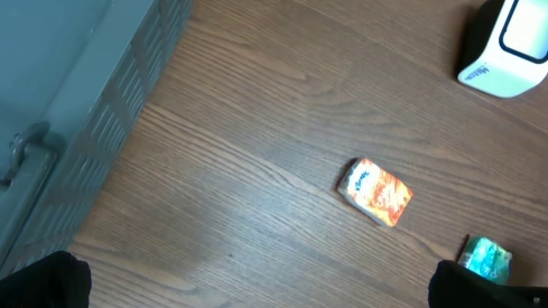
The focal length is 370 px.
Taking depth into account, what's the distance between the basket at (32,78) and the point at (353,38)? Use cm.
38.9
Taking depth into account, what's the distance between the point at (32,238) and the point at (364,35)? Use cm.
43.7
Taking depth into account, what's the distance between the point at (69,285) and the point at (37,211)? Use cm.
10.8
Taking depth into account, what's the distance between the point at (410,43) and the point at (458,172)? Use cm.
18.2
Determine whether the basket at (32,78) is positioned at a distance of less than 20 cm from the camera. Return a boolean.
False
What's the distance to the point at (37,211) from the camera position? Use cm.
17.7
